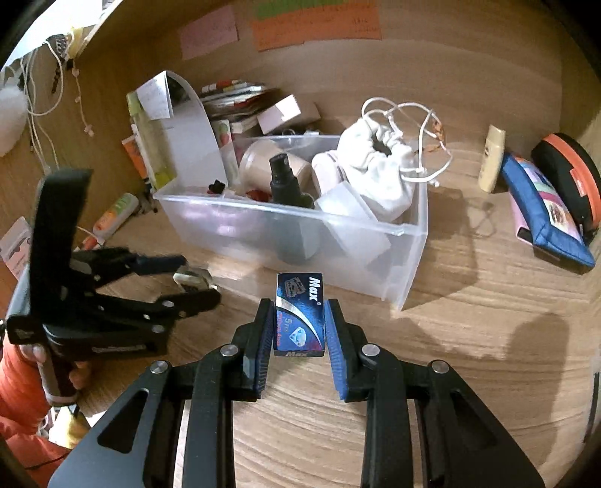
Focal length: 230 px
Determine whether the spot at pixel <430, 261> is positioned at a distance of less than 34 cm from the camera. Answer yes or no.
Yes.
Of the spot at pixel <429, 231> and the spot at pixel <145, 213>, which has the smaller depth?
The spot at pixel <429, 231> sits closer.
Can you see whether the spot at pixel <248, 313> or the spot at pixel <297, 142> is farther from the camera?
The spot at pixel <297, 142>, I'd say.
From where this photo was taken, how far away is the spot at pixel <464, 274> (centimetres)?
The depth is 17.3 cm.
